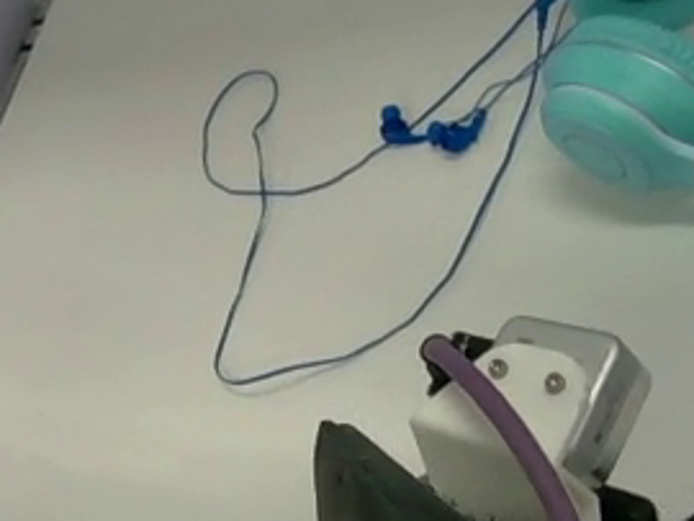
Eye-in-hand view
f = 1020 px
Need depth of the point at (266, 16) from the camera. 29.2in
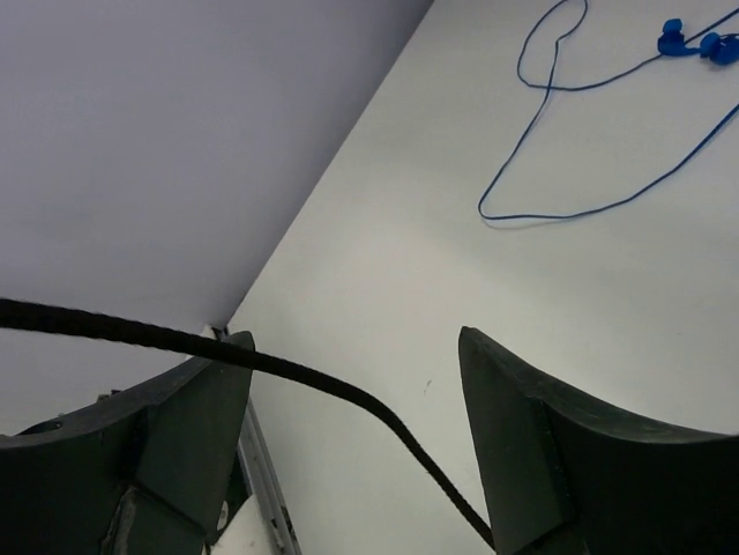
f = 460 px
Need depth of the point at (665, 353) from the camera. 9.7in
